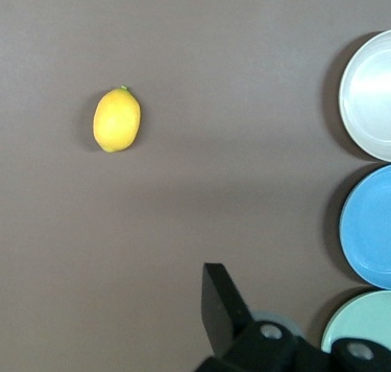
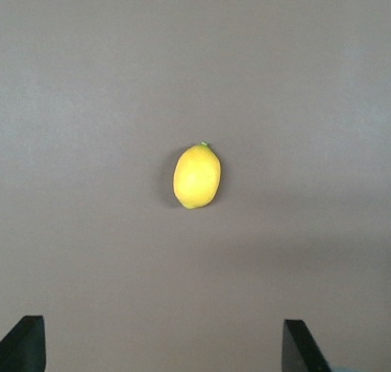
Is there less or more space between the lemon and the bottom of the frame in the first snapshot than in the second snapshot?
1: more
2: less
1: more
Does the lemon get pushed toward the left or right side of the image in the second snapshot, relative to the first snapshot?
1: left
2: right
2: right
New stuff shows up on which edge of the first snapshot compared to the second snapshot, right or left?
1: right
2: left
1: right
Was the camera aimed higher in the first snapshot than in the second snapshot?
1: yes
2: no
2: no
